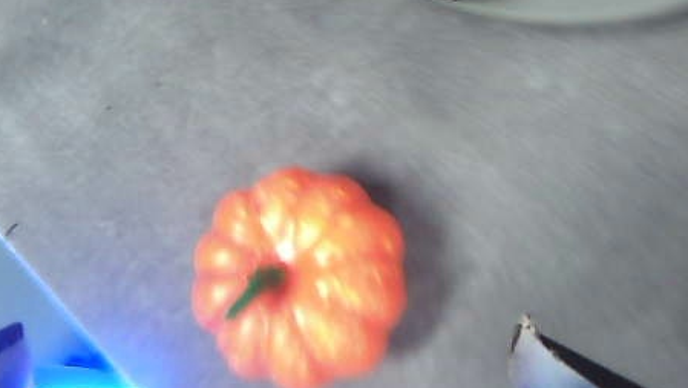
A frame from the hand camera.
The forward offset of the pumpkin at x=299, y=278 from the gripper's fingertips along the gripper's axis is 10.9 cm.
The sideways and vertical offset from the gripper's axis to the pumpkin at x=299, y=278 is 1.0 cm to the right and 4.2 cm down.
